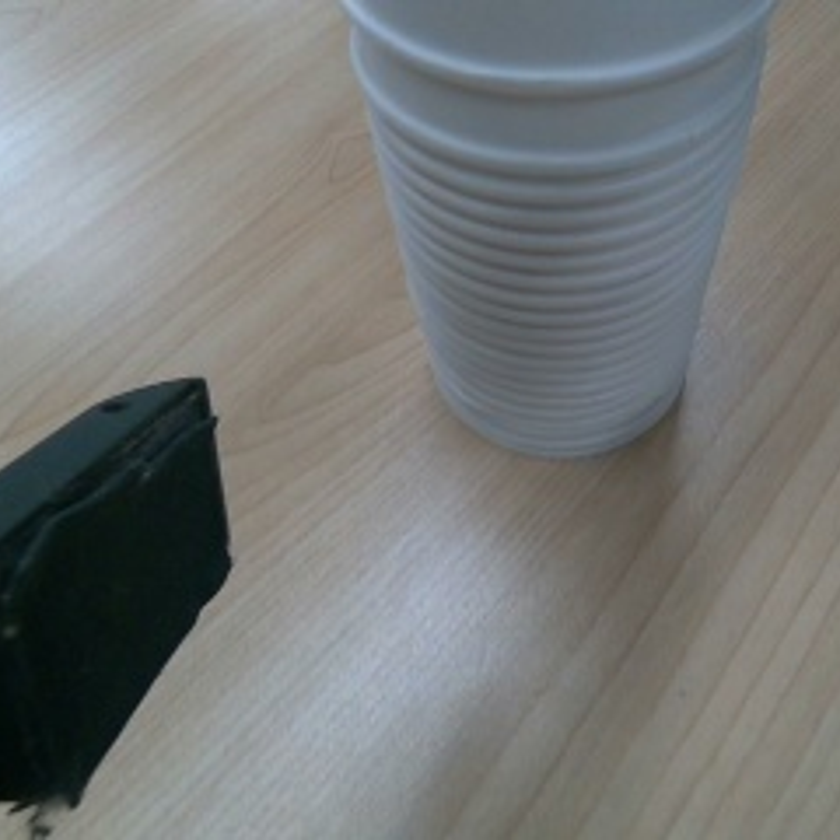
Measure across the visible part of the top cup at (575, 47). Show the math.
Real size ≈ 5.0 cm
Opposite edges: (390, 47), (729, 47)
Size in pixels = 729 − 390 = 339 px
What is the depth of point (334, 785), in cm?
16.1
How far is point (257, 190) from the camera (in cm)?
25.0
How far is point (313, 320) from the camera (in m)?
0.223
